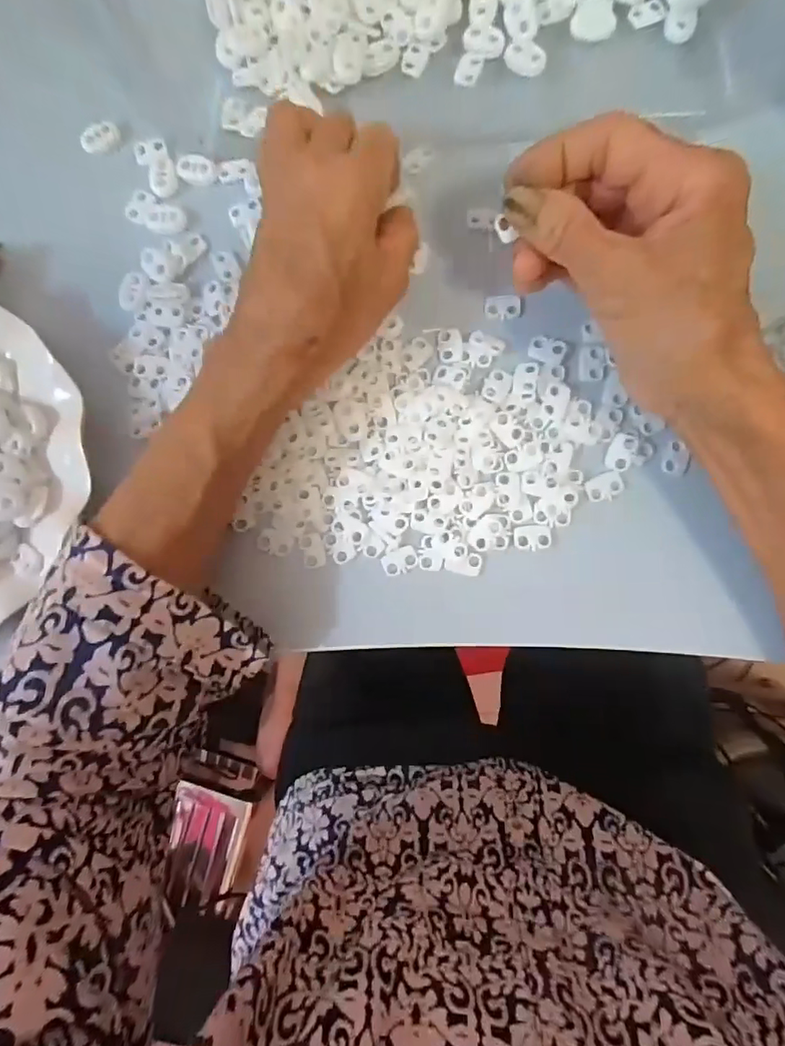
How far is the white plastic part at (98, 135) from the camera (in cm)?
29.6
